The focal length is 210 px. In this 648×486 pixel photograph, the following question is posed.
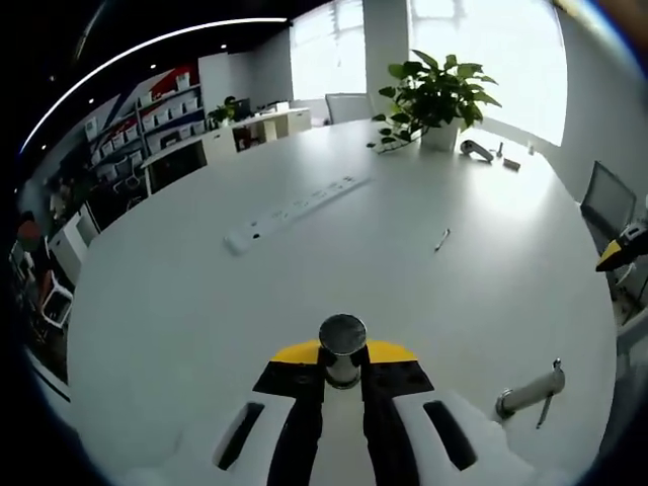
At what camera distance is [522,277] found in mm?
204

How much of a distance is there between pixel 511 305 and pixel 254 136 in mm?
3984

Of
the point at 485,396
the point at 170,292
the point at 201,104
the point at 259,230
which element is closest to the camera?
the point at 485,396

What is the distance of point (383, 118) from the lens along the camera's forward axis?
59.1 cm

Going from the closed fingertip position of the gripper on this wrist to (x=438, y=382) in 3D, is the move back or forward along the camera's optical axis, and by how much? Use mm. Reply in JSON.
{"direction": "forward", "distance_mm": 21}

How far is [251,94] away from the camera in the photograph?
371.3 cm

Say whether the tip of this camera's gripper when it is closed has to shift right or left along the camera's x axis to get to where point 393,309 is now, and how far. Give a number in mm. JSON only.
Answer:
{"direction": "right", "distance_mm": 49}

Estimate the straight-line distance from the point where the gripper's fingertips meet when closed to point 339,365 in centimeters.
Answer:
2.9

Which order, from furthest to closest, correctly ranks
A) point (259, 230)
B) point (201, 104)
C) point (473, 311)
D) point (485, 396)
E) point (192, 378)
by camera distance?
1. point (201, 104)
2. point (259, 230)
3. point (473, 311)
4. point (192, 378)
5. point (485, 396)

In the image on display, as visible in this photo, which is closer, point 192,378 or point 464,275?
point 192,378

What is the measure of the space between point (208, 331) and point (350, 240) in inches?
8.00

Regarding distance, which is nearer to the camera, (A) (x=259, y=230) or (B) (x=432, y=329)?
(B) (x=432, y=329)

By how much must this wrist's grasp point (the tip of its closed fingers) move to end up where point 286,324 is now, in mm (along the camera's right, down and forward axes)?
(-54, 14, 74)

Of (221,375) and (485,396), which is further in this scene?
(221,375)

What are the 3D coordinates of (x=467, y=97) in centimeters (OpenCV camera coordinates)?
(40.5, -47.4, 46.3)

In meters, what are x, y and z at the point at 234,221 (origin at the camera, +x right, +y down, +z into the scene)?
(-0.177, -0.045, 0.330)

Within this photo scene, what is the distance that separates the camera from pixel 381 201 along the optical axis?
1.146 ft

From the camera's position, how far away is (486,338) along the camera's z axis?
15.8 centimetres

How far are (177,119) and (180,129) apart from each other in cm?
25.6

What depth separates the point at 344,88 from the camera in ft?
8.255

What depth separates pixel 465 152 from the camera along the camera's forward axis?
59.9cm

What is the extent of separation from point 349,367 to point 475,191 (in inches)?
17.57

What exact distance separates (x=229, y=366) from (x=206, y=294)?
0.100 m

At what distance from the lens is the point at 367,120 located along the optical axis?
1.116 metres

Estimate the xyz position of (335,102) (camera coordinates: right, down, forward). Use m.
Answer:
(-0.024, -1.001, 1.241)

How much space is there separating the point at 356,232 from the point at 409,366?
0.222m

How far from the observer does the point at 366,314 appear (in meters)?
0.195
